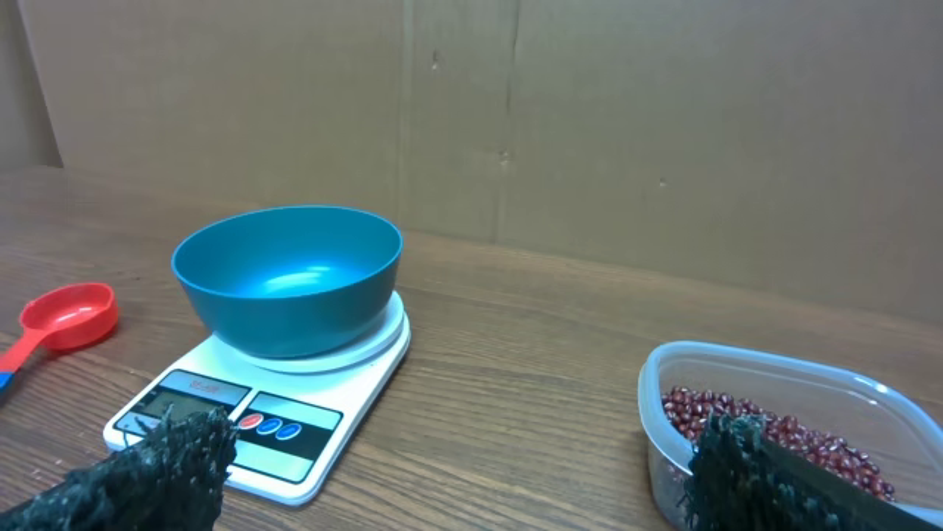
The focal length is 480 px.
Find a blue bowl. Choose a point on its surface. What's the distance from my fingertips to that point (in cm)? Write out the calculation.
Where the fingertips would meet: at (466, 439), depth: about 9.5 cm
Blue bowl: at (286, 270), depth: about 44.4 cm
Forward = object depth - fingertip depth = 44.4 - 9.5 = 34.9 cm
Right of the fingertips: about -16.8 cm
Down from the fingertips: about -2.8 cm
Distance = sqrt(forward^2 + right^2 + down^2) = sqrt(34.9^2 + (-16.8)^2 + (-2.8)^2) = 38.8 cm
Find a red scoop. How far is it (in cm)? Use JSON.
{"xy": [69, 317], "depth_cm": 41.9}
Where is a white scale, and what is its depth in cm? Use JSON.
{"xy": [296, 403], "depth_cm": 32.9}
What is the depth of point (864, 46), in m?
0.462
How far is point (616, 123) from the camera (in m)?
0.556
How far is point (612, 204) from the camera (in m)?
0.594
